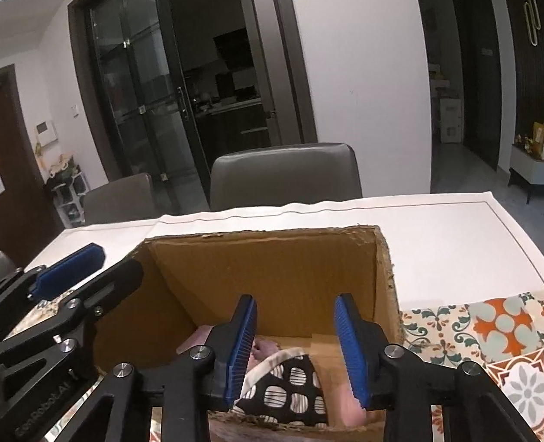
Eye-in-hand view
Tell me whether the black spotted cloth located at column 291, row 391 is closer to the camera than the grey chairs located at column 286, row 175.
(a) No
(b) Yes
b
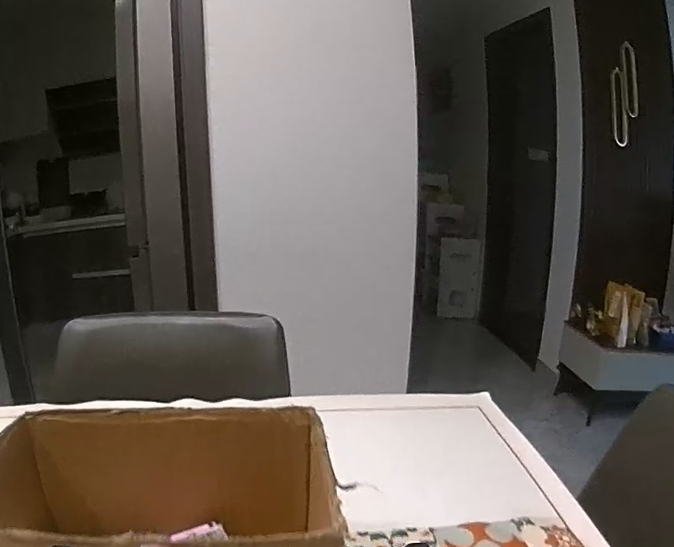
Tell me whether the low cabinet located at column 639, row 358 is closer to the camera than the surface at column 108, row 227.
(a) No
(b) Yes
b
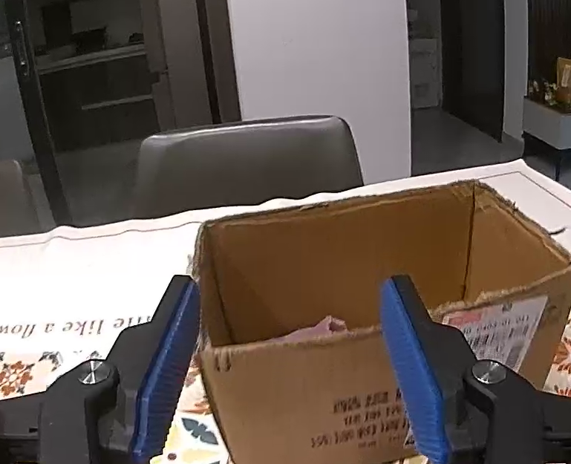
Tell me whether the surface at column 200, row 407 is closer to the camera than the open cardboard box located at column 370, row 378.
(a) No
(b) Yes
a
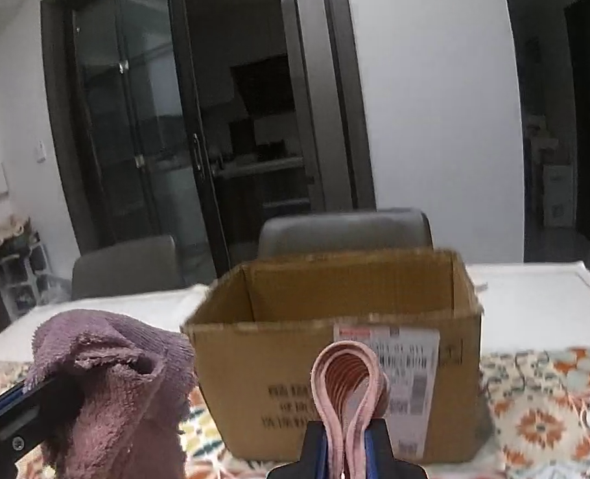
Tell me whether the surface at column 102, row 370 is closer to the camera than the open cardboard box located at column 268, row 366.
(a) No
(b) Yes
b
